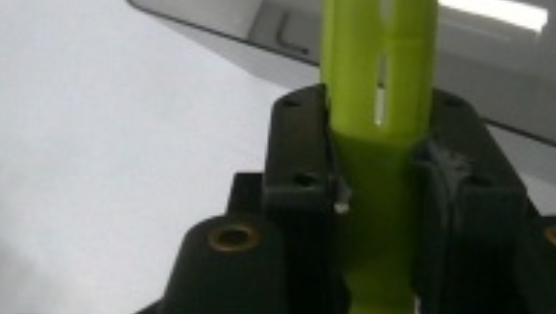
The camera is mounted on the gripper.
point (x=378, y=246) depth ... 94 mm.
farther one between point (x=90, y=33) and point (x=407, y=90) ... Point (x=90, y=33).
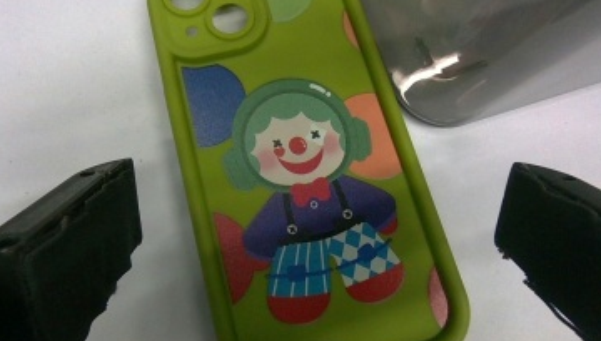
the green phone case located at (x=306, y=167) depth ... 118 mm.
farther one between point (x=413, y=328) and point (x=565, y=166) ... Point (x=565, y=166).
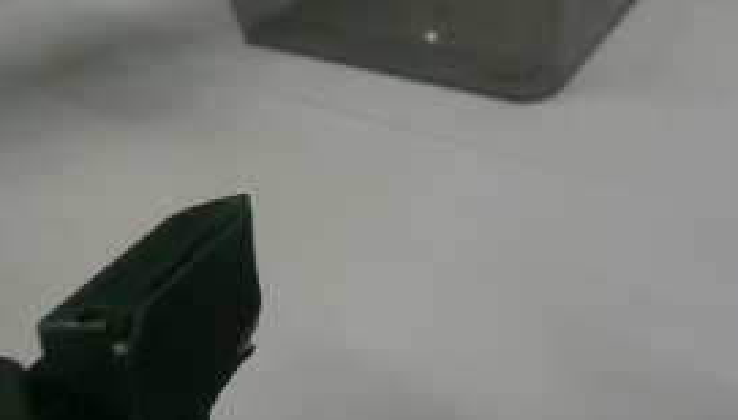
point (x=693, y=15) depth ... 326 mm.
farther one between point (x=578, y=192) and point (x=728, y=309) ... Point (x=578, y=192).
